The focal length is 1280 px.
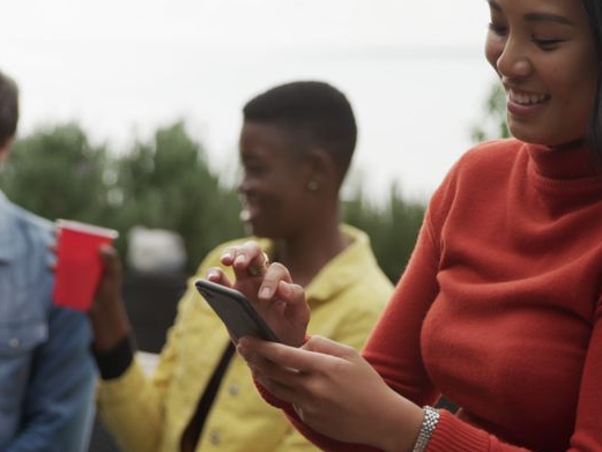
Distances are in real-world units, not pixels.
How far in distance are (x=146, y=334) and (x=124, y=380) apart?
351 centimetres

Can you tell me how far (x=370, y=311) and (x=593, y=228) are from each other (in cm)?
77

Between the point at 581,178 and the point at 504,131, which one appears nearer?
the point at 581,178

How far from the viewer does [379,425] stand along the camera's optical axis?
1269 millimetres

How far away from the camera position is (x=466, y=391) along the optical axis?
1425mm

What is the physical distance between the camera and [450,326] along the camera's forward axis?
1455mm

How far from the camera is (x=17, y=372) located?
8.07 feet

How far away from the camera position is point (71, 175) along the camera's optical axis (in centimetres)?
656

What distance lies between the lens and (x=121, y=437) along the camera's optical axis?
2287 mm

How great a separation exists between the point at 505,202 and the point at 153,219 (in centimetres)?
497

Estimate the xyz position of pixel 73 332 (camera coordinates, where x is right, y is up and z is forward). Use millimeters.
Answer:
(-445, -208, 2497)

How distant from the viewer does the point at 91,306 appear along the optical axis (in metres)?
2.21

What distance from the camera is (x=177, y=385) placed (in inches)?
89.0

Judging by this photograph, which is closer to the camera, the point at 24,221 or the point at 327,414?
the point at 327,414

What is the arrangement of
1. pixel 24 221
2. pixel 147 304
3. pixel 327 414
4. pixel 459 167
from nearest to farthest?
1. pixel 327 414
2. pixel 459 167
3. pixel 24 221
4. pixel 147 304

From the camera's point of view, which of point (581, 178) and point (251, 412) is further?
point (251, 412)

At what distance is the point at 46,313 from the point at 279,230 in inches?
22.0

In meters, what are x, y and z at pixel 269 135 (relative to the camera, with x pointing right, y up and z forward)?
(-0.05, 0.16, 2.23)

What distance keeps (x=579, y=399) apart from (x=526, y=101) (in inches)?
12.6

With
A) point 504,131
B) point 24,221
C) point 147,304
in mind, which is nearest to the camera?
point 24,221

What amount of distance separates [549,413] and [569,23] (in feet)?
1.35

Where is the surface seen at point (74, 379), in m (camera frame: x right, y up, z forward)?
(-0.44, -0.30, 2.50)

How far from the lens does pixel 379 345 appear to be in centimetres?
157
